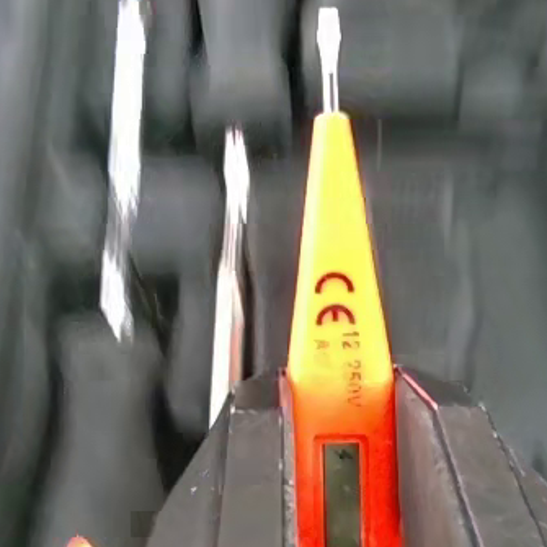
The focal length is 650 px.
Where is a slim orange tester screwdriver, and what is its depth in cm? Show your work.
Location: (329, 257)
Edge pixels: (286, 368), (392, 365)
Size in pixels = √((392 - 286)² + (368 - 365)²) = 106 px
Physical size ≈ 1.5 cm
Distance from the camera = focal length · physical size / size in pixels = 650 · 1.5 / 106 = 9.2 cm
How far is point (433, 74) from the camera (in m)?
0.14
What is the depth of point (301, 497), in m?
0.09
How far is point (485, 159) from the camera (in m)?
0.14
